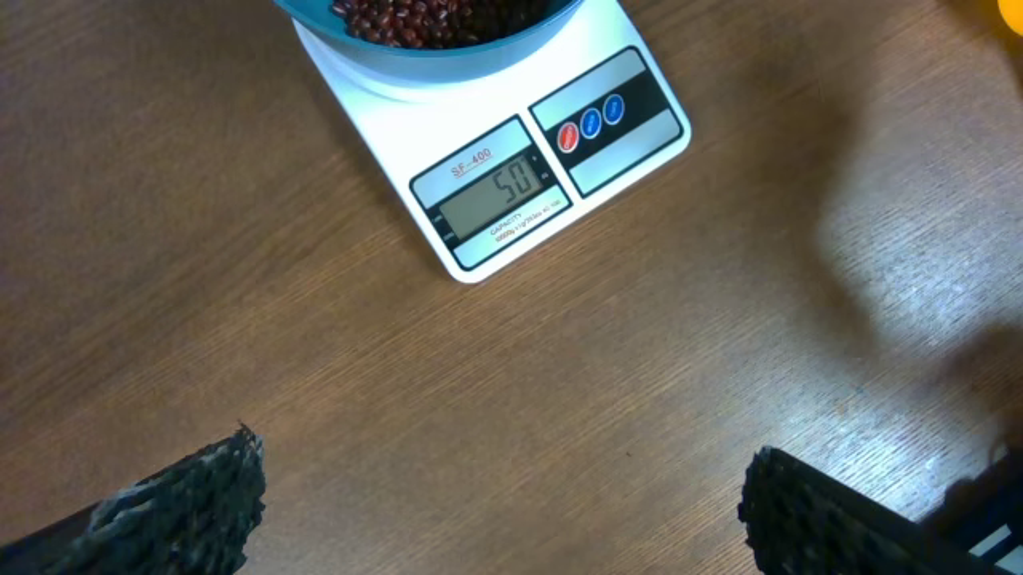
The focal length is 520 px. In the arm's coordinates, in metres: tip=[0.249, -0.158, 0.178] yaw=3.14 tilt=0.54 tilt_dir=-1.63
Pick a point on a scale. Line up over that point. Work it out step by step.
Scale: at (509, 149)
Where the gripper would land: (498, 380)
Gap right in the picture ≈ 0.004 m
Gap up in the picture ≈ 0.120 m
Picture right, in the arm's axes = (cos(yaw), sin(yaw)) = (cos(3.14), sin(3.14)) = (-1.000, 0.002)
Picture up, in the arm's axes = (-sin(yaw), cos(yaw)) = (-0.002, -1.000)
Move = gap right · picture right + gap up · picture up = 0.004 · (-1.000, 0.002) + 0.120 · (-0.002, -1.000) = (-0.004, -0.120) m
New position = tip + move = (0.249, -0.158) + (-0.004, -0.120) = (0.245, -0.278) m
Length of the move = √((-0.004)² + (-0.120)²) = 0.120 m
Already lined up (within 0.02 m)? 0.120 ≥ 0.02, so no
